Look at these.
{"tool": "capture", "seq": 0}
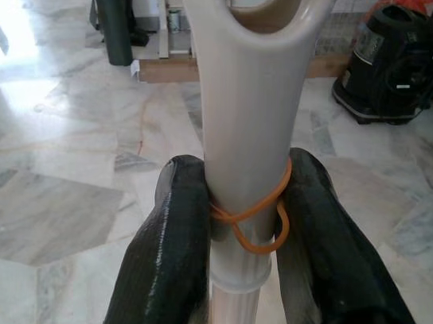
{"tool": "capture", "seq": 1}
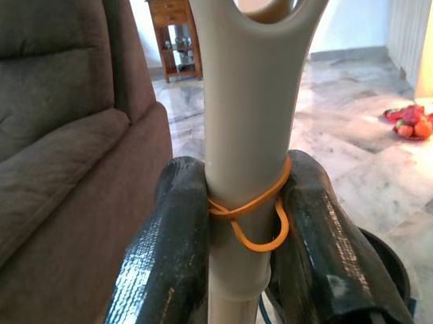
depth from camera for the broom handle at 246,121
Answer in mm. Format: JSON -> {"estimate_mm": 66}
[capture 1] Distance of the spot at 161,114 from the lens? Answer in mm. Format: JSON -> {"estimate_mm": 1101}
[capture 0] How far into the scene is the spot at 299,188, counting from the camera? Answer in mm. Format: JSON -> {"estimate_mm": 74}
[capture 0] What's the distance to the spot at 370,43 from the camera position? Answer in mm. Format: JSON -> {"estimate_mm": 1189}
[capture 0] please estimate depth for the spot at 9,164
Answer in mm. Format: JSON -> {"estimate_mm": 1092}
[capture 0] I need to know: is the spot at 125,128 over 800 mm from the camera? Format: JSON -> {"estimate": true}
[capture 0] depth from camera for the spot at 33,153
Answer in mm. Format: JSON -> {"estimate_mm": 1134}
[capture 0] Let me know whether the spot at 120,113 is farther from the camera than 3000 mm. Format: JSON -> {"estimate": false}
